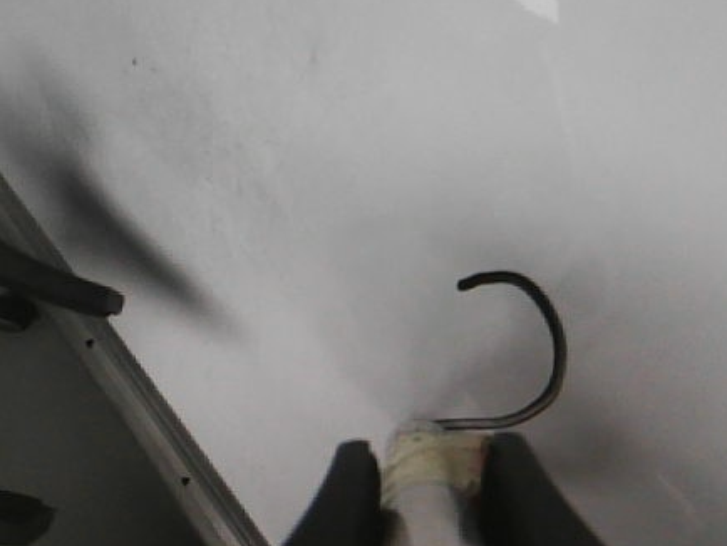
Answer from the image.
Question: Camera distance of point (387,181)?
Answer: approximately 7.7 in

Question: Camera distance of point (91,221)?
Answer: approximately 11.0 in

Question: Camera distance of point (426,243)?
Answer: approximately 7.4 in

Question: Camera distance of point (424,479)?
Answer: approximately 5.3 in

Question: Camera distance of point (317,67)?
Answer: approximately 8.0 in

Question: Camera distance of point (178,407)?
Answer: approximately 10.2 in

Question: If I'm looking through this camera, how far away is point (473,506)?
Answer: approximately 4.1 in

